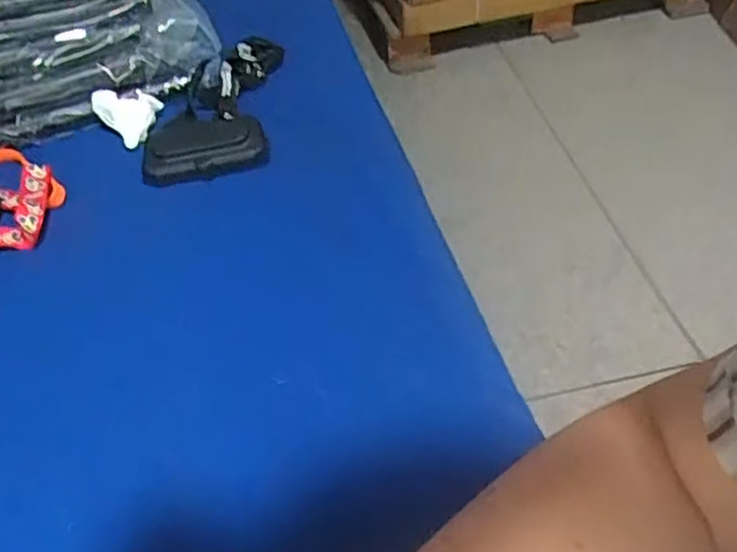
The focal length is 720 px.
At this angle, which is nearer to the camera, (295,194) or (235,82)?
(295,194)

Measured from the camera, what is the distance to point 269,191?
613mm

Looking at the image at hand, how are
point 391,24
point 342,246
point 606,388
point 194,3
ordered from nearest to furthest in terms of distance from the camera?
point 342,246
point 194,3
point 606,388
point 391,24

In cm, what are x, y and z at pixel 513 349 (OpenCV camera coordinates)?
(28.4, 14.3, 141.4)

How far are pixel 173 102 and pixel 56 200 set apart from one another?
0.156 metres

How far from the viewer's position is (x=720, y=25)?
229.8cm

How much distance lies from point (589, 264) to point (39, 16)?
3.970 ft

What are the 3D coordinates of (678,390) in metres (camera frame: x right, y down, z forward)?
(0.160, 0.059, 0.374)

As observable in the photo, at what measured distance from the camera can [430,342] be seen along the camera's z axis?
19.92 inches

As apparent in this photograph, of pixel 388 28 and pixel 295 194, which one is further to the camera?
pixel 388 28

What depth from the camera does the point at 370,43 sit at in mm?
2244

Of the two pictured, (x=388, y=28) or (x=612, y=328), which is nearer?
(x=612, y=328)

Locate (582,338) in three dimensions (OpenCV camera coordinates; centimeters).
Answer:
(42.4, 12.5, 143.4)

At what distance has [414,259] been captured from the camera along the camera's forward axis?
1.801 feet

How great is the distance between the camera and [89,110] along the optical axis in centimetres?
69.2

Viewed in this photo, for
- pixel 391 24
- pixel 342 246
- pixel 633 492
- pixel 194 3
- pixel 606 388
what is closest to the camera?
pixel 633 492

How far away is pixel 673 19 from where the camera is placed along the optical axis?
238.3 centimetres

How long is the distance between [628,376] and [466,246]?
1.404 feet

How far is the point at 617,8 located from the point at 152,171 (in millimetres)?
2183

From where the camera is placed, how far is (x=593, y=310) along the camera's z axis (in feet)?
4.852

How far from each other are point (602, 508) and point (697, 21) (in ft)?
8.005

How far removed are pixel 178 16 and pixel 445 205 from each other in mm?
1205

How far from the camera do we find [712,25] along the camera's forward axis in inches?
92.10
